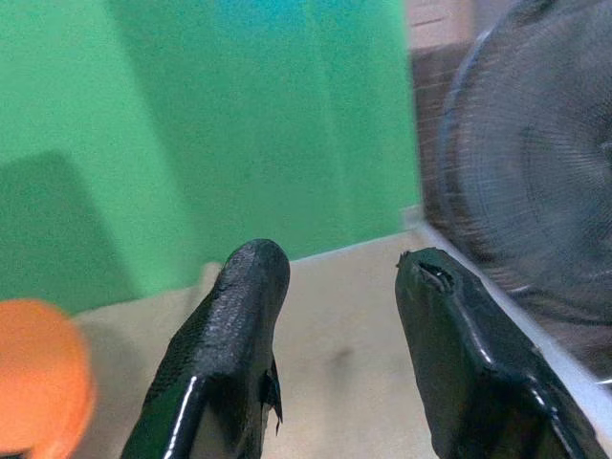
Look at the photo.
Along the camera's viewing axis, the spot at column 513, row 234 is 0.536 metres out.
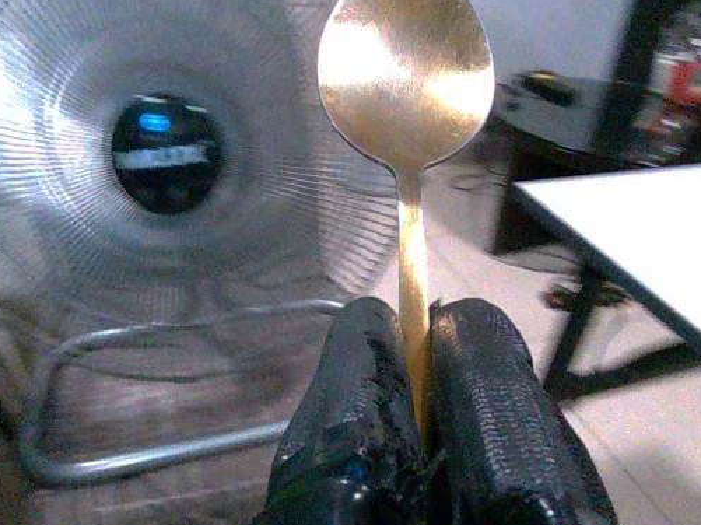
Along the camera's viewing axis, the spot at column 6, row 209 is 0.471 metres out.
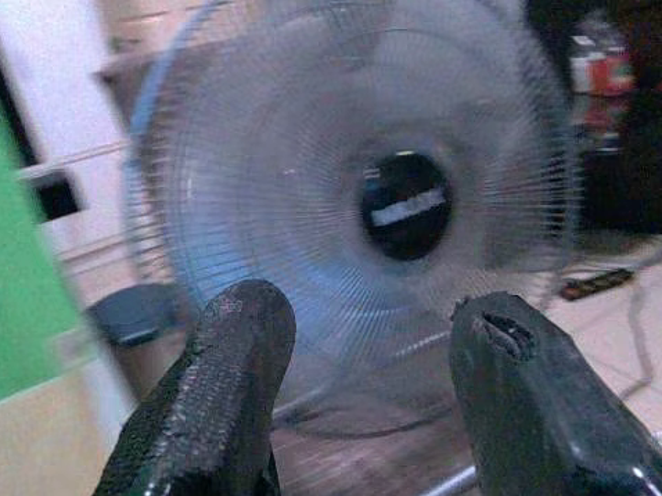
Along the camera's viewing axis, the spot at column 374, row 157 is 0.479 metres out.
